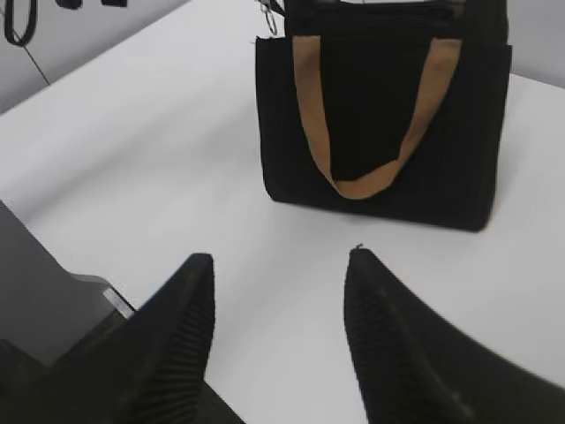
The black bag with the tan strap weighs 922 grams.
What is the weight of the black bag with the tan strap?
The black bag with the tan strap weighs 922 grams.

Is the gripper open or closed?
The gripper is open.

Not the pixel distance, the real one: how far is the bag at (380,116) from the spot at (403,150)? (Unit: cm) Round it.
4 cm

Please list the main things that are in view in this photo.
Black bag with tan handle, white surface, black gripper fingers

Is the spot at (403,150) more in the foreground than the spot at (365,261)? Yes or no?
No

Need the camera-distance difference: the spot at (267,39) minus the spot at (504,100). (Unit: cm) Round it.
6 cm

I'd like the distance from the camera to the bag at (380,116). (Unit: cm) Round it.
39 cm

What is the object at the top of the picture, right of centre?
A black bag with a tan handle

